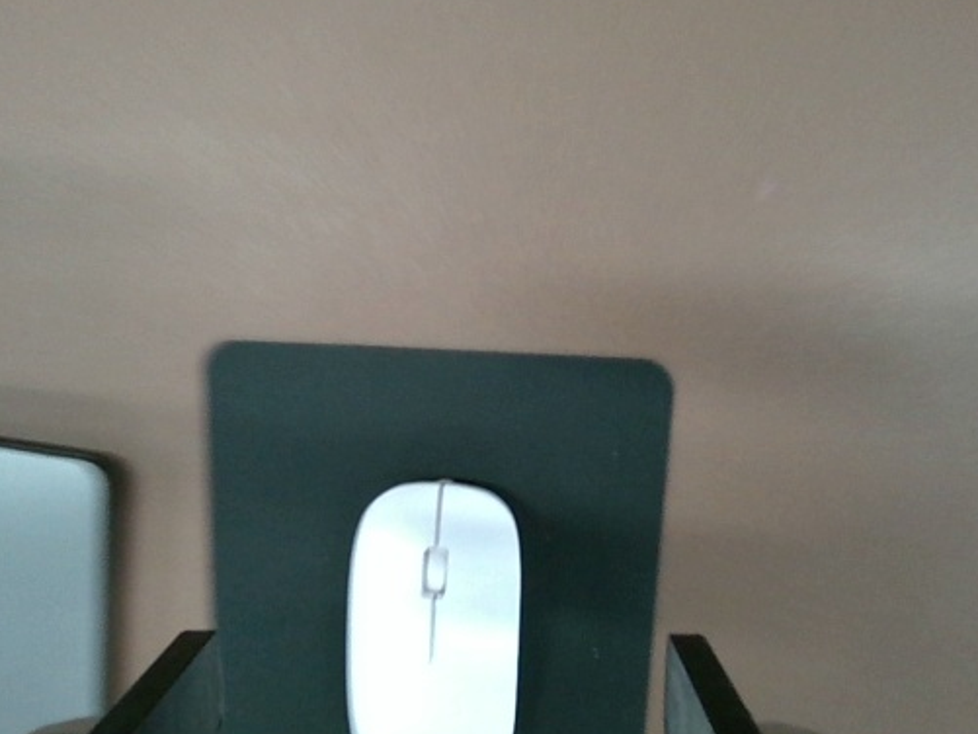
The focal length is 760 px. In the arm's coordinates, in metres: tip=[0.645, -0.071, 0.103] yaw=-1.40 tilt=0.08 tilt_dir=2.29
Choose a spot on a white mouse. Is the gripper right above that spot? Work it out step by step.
White mouse: pixel (434, 565)
Going straight down, the gripper lands at: (478, 541)
Offset right in the image ~ -0.015 m
Offset up in the image ~ -0.007 m
Image right, in the arm's axes = (cos(yaw), sin(yaw)) = (cos(-1.40), sin(-1.40)) = (0.170, -0.985)
Image up, in the arm's axes = (-sin(yaw), cos(yaw)) = (0.985, 0.170)
Move = offset right * image right + offset up * image up = -0.015 * (0.170, -0.985) + (-0.007) * (0.985, 0.170) = (-0.009, 0.014) m
Target = tip + move = (0.645, -0.071) + (-0.009, 0.014) = (0.636, -0.057) m
Distance to move = sqrt((-0.009)**2 + 0.014**2) = 0.017 m
Lined up (within 0.02 m)? 0.017 < 0.02, so yes
